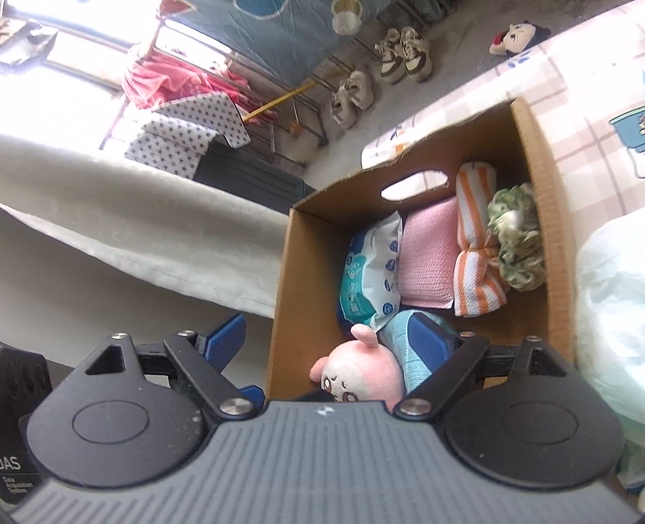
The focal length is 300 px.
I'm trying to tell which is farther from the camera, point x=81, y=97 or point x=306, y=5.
point x=81, y=97
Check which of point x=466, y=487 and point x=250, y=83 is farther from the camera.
point x=250, y=83
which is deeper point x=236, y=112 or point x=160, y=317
point x=236, y=112
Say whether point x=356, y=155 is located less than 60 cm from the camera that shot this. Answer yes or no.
No.
